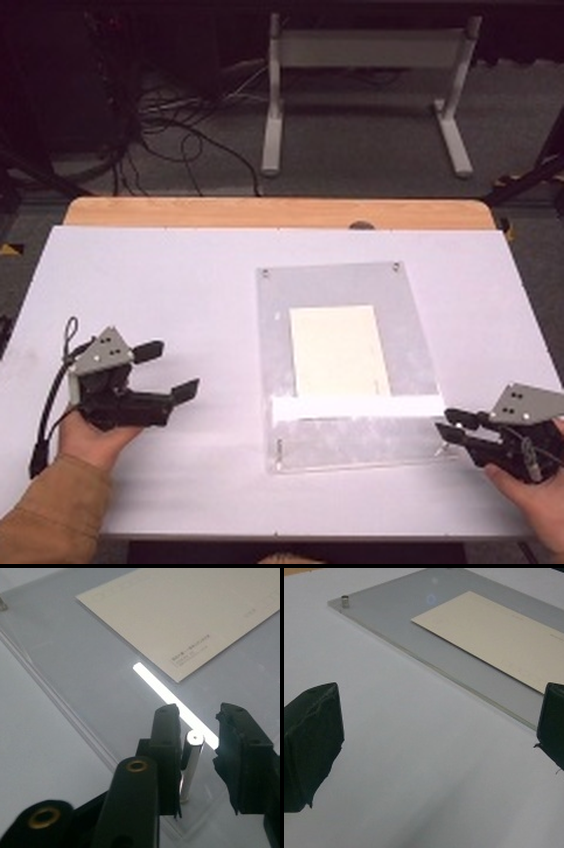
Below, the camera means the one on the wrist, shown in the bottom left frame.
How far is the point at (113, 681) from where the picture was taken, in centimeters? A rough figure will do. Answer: Approx. 18 cm.
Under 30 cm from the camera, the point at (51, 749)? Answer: Yes.
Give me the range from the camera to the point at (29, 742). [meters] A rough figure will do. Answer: Approx. 0.16 m.
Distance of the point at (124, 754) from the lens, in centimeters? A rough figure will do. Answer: Approx. 15 cm.
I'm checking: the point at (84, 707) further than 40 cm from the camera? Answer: No.
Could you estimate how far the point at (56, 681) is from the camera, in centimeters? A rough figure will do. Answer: Approx. 19 cm.
